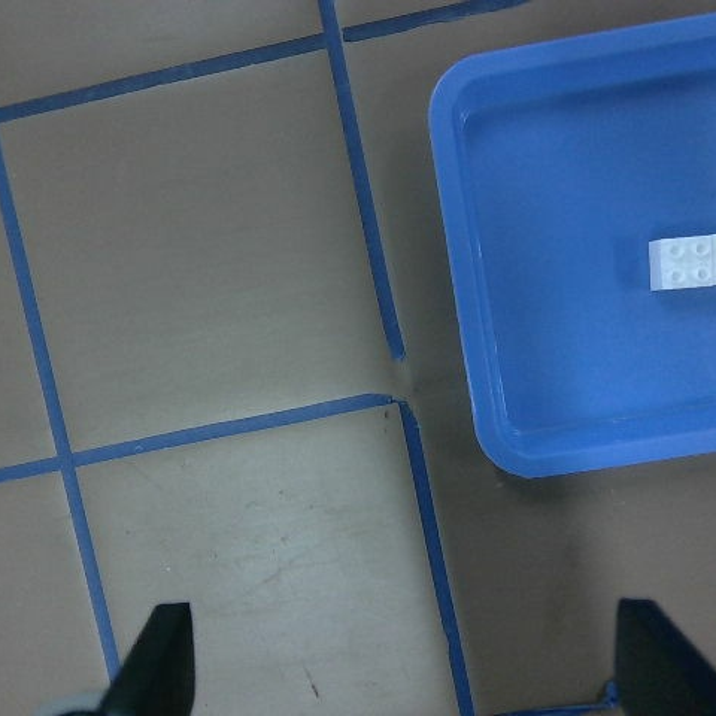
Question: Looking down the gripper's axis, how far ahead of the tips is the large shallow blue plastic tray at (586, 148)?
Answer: 0.308 m

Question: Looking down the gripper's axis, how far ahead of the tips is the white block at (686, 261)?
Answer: 0.285 m

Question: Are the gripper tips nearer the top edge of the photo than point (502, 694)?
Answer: Yes

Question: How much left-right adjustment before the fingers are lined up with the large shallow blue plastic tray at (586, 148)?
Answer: Right 0.139 m

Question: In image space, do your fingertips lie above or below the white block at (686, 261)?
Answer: Below

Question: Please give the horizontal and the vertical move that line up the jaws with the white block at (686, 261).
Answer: Right 0.197 m / up 0.090 m

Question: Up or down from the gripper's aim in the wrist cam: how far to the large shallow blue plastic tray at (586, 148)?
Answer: Up 0.165 m

